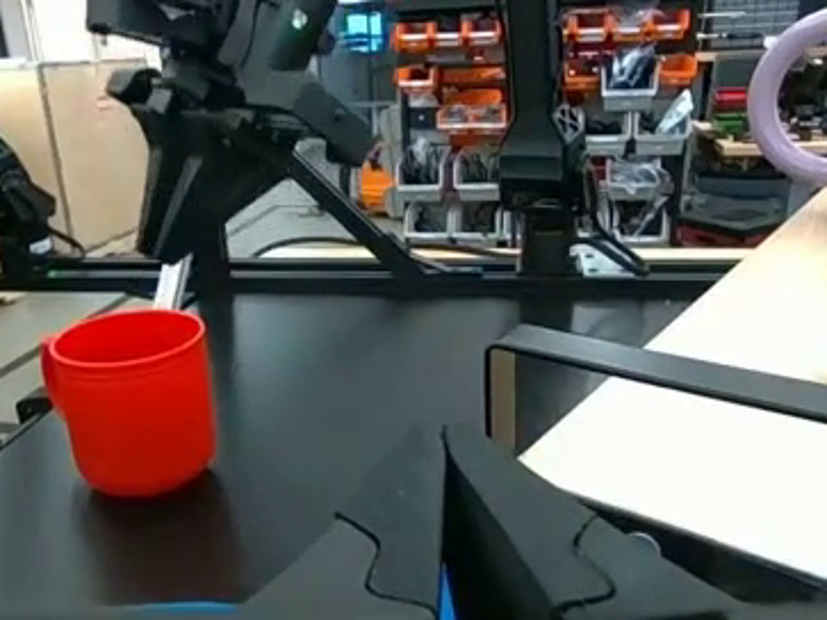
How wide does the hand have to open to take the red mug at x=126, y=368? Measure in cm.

It measures about 8.2 centimetres.

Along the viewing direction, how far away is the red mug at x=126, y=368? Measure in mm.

Roughly 388 millimetres.

